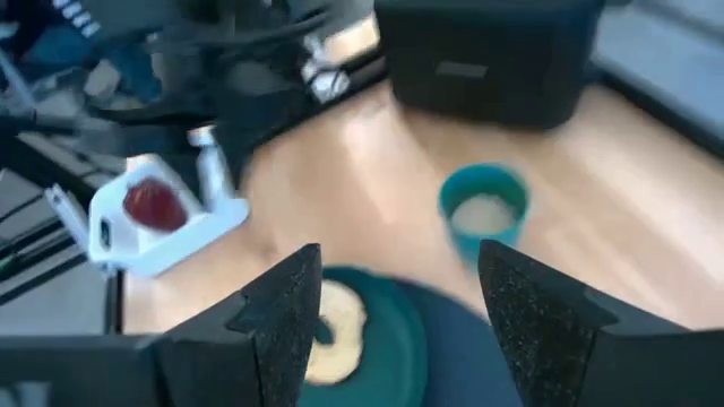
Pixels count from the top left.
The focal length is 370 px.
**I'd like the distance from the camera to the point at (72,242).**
Roughly 61.1 centimetres

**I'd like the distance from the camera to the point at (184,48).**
Roughly 25.9 centimetres

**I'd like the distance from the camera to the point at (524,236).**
Roughly 40.3 centimetres

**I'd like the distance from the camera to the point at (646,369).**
Roughly 5.0 centimetres

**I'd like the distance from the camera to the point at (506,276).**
Roughly 8.7 centimetres

